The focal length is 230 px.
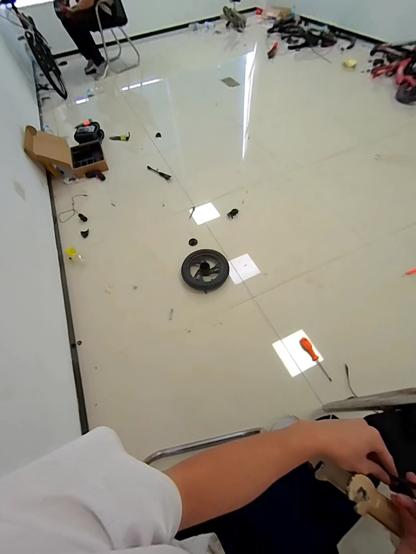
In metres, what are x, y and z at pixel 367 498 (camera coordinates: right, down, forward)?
(0.236, 0.327, 0.341)

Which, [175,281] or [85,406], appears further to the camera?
[175,281]

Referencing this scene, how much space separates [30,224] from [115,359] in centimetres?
97.6

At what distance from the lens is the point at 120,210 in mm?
1636

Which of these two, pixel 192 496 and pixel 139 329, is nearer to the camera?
pixel 192 496

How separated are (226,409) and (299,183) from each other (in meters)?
1.57

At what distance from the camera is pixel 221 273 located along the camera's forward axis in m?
1.27

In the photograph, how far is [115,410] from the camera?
3.400 feet

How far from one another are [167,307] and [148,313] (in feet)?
0.37

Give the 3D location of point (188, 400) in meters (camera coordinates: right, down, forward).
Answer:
(-0.100, 0.628, 1.166)

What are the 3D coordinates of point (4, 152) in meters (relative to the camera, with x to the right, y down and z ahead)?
(-1.267, -0.777, 1.438)

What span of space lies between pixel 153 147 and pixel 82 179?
640 millimetres

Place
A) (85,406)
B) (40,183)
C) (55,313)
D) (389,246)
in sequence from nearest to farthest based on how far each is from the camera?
1. (85,406)
2. (55,313)
3. (389,246)
4. (40,183)

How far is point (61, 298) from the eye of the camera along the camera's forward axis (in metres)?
1.21

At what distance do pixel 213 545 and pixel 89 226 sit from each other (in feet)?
5.46

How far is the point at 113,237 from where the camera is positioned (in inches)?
59.76

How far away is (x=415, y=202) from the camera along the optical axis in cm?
140.8

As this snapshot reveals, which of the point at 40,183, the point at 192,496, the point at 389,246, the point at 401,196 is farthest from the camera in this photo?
the point at 40,183

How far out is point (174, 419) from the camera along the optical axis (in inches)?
44.11

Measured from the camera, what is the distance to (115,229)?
1.55 m

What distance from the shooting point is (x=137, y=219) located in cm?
158.6

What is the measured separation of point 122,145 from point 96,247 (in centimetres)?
118.7

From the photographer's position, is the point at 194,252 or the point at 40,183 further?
the point at 40,183
